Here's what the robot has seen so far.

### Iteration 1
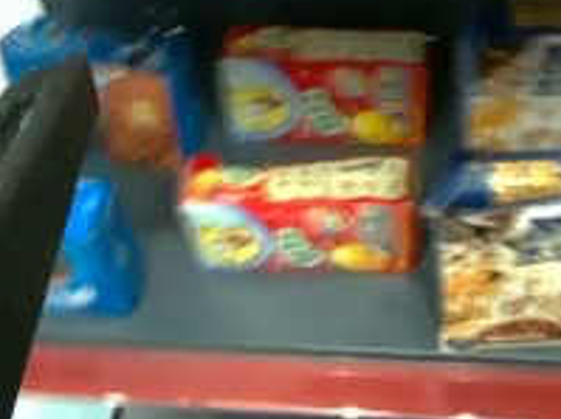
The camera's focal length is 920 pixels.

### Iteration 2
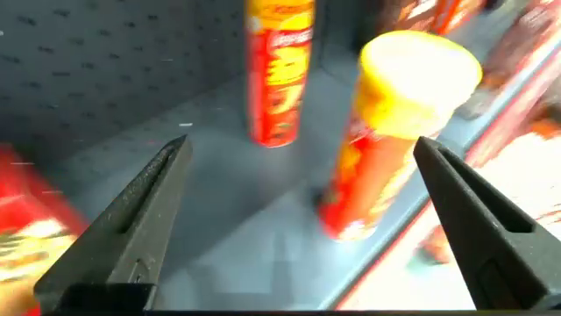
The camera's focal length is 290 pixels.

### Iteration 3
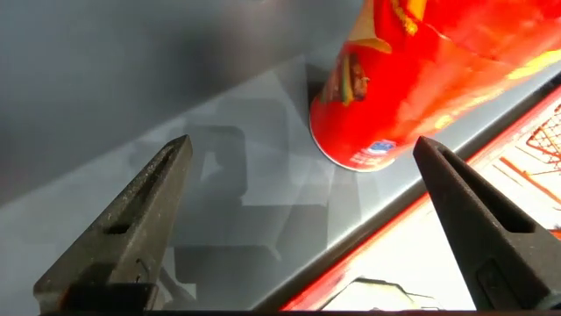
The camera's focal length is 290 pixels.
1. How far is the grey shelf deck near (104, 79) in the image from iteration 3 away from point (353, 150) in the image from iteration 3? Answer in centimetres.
16.2
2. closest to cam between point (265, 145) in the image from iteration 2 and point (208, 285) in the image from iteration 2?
point (208, 285) in the image from iteration 2
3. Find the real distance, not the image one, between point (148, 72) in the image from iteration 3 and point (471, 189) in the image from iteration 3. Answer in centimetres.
18.8
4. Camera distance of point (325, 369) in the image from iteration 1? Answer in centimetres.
58.5
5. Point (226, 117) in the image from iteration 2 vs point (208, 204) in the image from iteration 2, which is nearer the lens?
point (208, 204) in the image from iteration 2
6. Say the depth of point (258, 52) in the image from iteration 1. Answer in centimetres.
64.1
